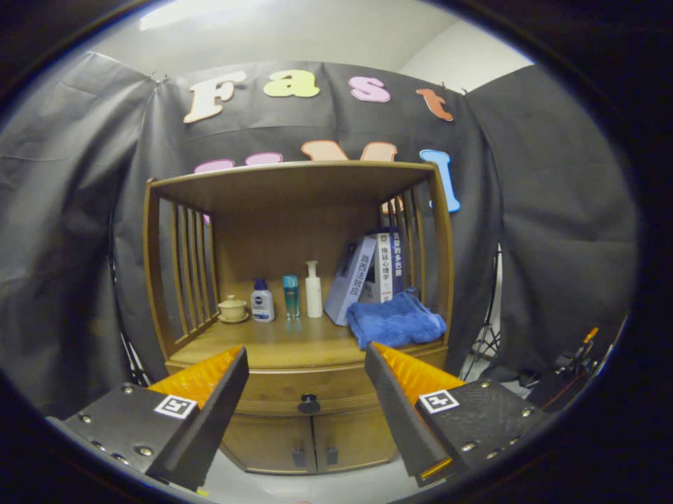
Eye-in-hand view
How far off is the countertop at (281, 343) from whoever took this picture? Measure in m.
0.442 meters
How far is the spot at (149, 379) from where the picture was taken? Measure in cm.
52.7 centimeters
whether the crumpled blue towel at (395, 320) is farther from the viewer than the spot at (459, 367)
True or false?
false
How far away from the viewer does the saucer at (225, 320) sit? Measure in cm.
55.2 centimeters
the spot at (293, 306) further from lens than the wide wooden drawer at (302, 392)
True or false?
true
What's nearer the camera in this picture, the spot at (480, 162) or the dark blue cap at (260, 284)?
the dark blue cap at (260, 284)
